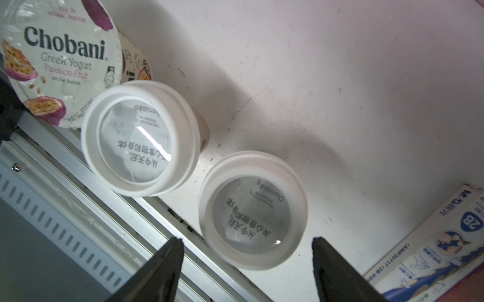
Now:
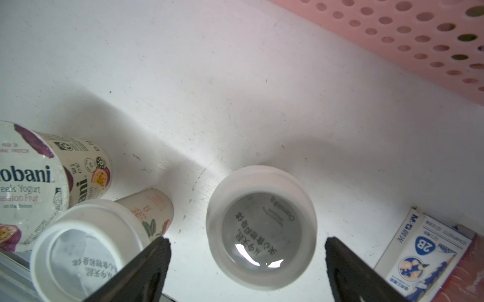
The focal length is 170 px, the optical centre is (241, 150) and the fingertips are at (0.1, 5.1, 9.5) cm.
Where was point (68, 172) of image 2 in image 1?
[123, 53]
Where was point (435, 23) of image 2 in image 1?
out of view
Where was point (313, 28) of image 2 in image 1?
out of view
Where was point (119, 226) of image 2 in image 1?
[179, 113]
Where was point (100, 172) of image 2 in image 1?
[145, 75]
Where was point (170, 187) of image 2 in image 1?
[210, 112]
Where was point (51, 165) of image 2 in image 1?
[106, 40]
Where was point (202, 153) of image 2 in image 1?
[251, 80]
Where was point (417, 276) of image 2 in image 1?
[453, 252]
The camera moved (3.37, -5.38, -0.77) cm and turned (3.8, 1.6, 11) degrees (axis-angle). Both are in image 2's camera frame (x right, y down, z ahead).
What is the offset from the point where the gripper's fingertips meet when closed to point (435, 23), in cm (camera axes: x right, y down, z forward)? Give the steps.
Match in image 1: out of view, so can't triangulate
Estimated depth ≈ 10.5 cm
Right of the camera ≈ 12.1 cm
Down from the camera ≈ -7.4 cm
Offset = (right, down, depth) − fingertips = (12.1, -7.4, 10.5) − (0.1, 5.1, 9.5) = (12.0, -12.5, 1.0) cm
Would the fingertips close on that exact spot? no
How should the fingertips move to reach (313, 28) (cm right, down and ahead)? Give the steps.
Match in image 1: out of view, so can't triangulate
Estimated depth ≈ 15.7 cm
Right of the camera ≈ 6.7 cm
Down from the camera ≈ -10.6 cm
Offset = (right, down, depth) − fingertips = (6.7, -10.6, 15.7) − (0.1, 5.1, 9.5) = (6.6, -15.7, 6.2) cm
Would the fingertips close on that exact spot? no
